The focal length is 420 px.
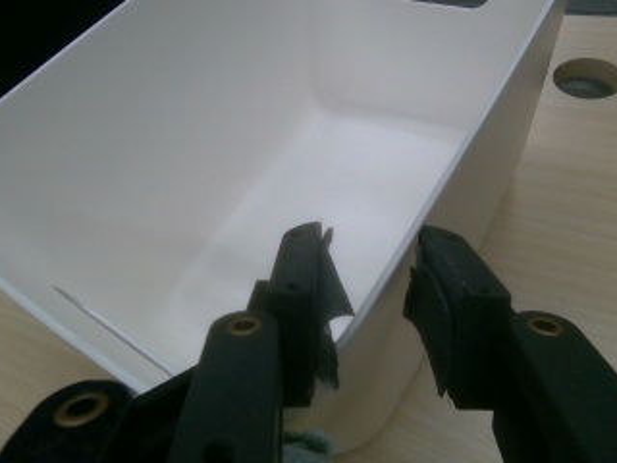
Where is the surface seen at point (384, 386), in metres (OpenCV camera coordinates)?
(0.030, 0.061, 0.164)

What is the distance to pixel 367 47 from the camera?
0.286 meters

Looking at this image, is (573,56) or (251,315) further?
(573,56)

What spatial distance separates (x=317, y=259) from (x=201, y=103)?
20.9 centimetres

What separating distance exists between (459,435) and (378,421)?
4.4 centimetres

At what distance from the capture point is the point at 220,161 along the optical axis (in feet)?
0.931

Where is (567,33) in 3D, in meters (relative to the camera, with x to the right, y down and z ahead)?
(0.213, -0.162, 0.331)

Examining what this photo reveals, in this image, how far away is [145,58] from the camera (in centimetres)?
23.3

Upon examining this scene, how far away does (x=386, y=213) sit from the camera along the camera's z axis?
27.0cm

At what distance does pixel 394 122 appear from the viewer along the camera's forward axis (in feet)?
1.009

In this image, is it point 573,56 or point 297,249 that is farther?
point 573,56

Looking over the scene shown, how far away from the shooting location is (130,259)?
25.1 cm

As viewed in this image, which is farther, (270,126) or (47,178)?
(270,126)

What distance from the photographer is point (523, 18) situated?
0.746ft

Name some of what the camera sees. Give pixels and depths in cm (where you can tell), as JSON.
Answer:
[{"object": "bin", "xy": [164, 145], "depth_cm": 25.4}, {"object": "cloth", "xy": [309, 450]}]

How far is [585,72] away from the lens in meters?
0.320

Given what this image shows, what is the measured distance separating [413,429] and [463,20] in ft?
0.757

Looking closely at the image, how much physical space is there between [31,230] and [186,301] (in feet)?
0.301
